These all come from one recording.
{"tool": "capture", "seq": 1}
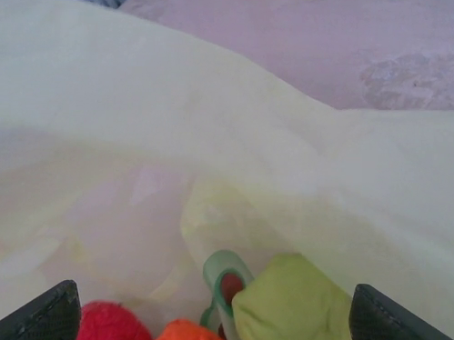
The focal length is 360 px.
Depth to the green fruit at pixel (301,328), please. about 18 cm
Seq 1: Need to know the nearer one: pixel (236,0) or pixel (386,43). pixel (386,43)
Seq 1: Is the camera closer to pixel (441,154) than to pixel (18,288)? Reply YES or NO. YES
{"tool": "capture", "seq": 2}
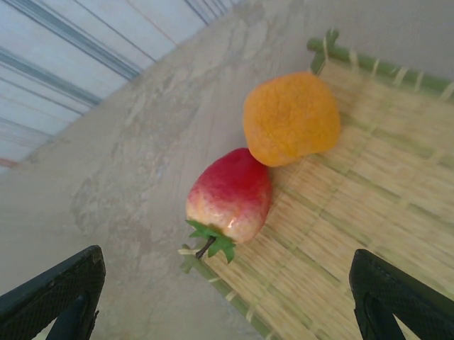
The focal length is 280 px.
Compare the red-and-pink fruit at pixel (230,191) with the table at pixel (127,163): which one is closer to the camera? the red-and-pink fruit
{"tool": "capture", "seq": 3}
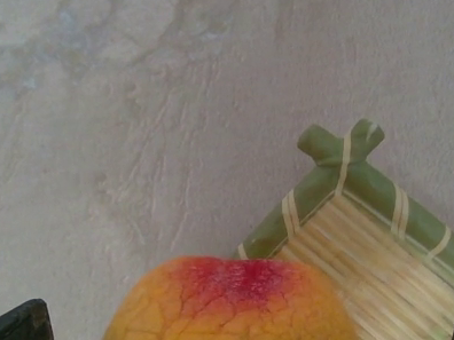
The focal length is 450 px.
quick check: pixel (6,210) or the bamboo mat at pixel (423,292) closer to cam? the bamboo mat at pixel (423,292)
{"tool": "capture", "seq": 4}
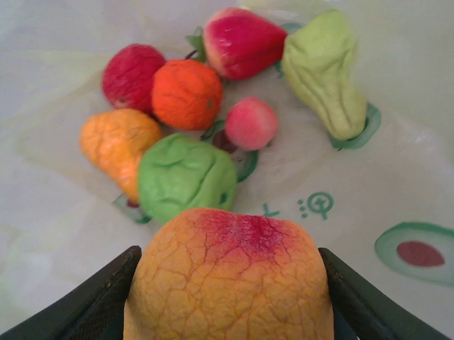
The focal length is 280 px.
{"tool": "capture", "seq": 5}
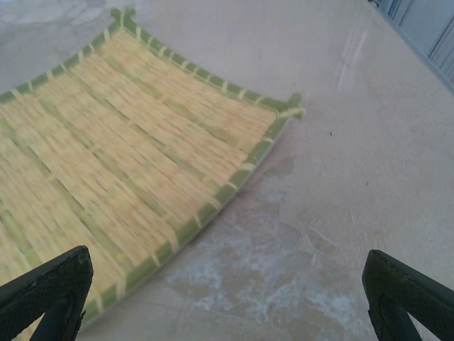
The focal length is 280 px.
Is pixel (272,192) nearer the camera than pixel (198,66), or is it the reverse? pixel (272,192)
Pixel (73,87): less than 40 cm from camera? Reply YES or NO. YES
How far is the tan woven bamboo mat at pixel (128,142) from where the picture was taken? about 21 cm
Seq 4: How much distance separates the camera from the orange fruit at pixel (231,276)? about 7 cm
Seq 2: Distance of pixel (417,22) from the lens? about 20 cm
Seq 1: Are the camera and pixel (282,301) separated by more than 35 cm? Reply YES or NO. NO
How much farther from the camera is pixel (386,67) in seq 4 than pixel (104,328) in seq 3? 8 cm
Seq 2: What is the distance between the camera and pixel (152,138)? about 34 cm
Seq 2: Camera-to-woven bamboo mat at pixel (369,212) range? about 19 cm
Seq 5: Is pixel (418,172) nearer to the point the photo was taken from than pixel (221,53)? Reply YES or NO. YES
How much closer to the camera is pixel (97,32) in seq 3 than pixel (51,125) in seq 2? 28 cm
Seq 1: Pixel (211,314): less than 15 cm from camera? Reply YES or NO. NO
